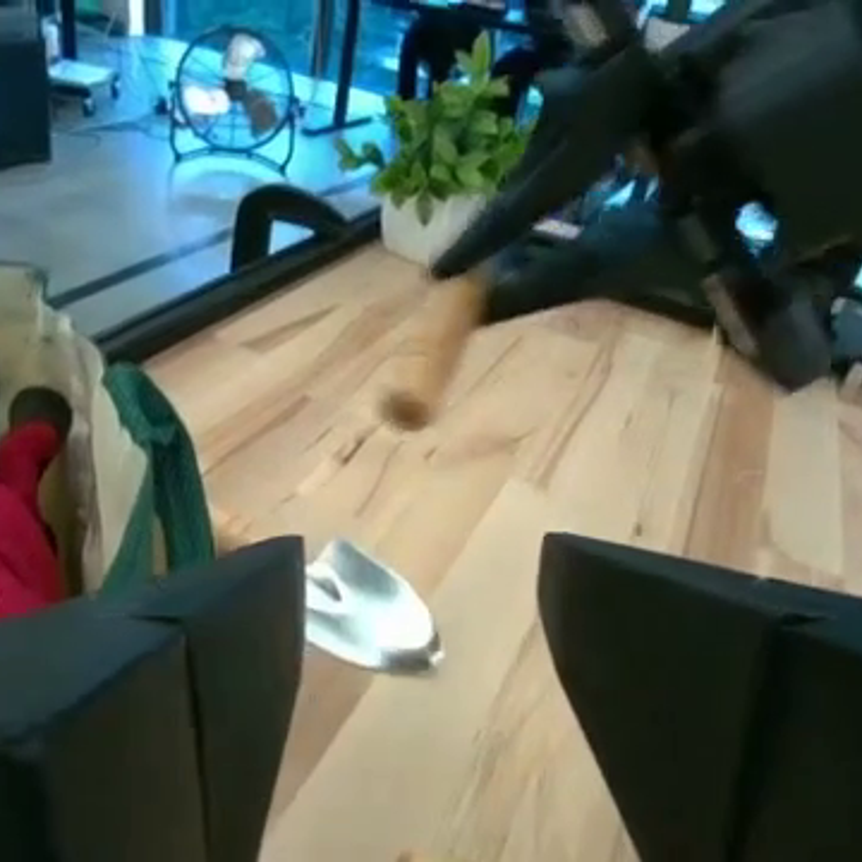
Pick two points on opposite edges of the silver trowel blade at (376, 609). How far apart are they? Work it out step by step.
Physical size: about 4.4 cm
Opposite edges: (344, 659), (399, 575)
Size in pixels = sqrt((399 - 344)^2 + (659 - 575)^2) = 100 px
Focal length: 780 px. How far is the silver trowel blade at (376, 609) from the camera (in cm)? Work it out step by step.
Depth = focal length * physical size / size in pixels = 780 * 4.4 / 100 = 34.3 cm
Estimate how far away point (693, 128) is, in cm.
22.0
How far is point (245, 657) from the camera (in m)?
0.078
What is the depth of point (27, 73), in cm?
332.1
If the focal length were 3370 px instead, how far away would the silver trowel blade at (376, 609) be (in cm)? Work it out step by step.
Depth = focal length * physical size / size in pixels = 3370 * 4.4 / 100 = 148.3 cm
